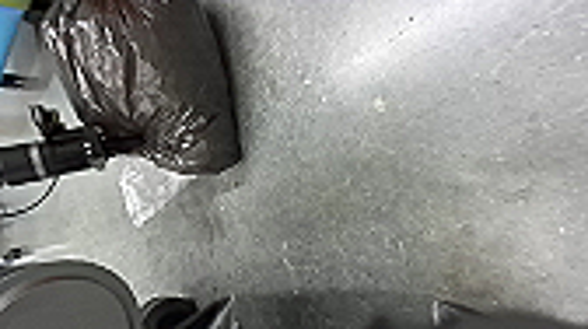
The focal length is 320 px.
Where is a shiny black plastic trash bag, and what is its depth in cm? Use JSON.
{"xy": [134, 47], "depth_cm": 43.1}
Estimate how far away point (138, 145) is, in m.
0.50
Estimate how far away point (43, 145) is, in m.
0.48
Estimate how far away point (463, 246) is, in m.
0.35
